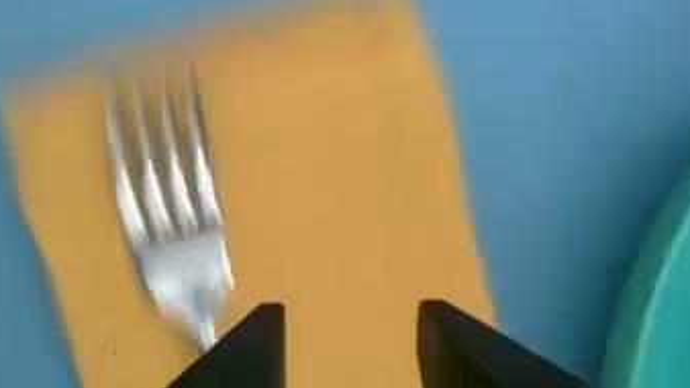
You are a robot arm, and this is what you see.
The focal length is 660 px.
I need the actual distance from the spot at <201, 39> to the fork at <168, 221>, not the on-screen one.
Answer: 5.1cm
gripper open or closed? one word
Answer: Open
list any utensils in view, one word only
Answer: Fork
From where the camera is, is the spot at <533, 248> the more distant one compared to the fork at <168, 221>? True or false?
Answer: True
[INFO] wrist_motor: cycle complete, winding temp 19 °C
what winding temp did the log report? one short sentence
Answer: The log reported a winding temp of 19 °C.
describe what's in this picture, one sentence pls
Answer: A silver fork lies on an orange napkin-like sheet on a blue surface, with part of a rounded teal object at the right and two dark gripper fingers at the bottom.
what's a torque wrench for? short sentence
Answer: It tightens a fastener to a set torque.
